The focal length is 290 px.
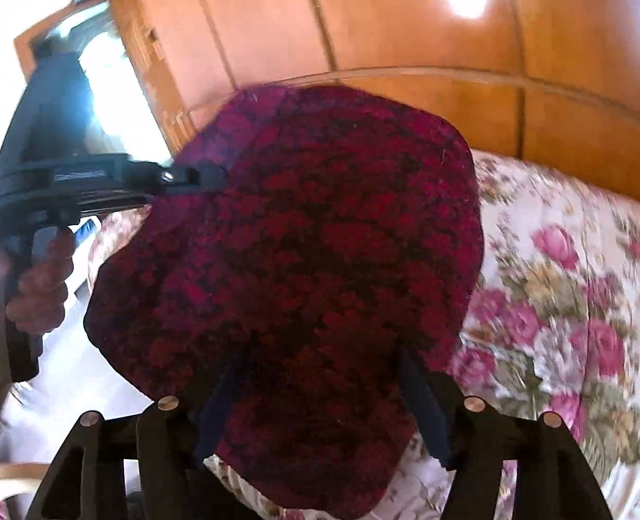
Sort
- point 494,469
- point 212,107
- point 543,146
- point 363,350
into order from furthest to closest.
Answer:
1. point 212,107
2. point 543,146
3. point 363,350
4. point 494,469

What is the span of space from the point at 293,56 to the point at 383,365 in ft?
2.21

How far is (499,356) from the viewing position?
19.6cm

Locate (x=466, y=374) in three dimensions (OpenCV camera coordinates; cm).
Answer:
(11.6, 8.8, 19.6)

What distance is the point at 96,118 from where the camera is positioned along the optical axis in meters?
2.20

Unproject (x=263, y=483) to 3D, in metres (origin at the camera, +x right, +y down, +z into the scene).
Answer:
(-0.025, 0.097, 0.098)

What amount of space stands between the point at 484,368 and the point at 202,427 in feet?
0.70

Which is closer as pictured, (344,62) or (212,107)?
(344,62)

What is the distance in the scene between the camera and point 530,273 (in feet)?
0.76

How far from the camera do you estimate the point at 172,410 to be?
6.5cm

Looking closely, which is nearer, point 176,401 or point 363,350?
point 176,401

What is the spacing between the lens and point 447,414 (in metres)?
0.07

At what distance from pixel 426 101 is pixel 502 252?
33.0 cm

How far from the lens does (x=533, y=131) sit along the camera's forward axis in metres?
0.34

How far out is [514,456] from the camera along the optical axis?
2.07 inches

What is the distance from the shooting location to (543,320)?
0.661ft

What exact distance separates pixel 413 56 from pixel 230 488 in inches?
24.28
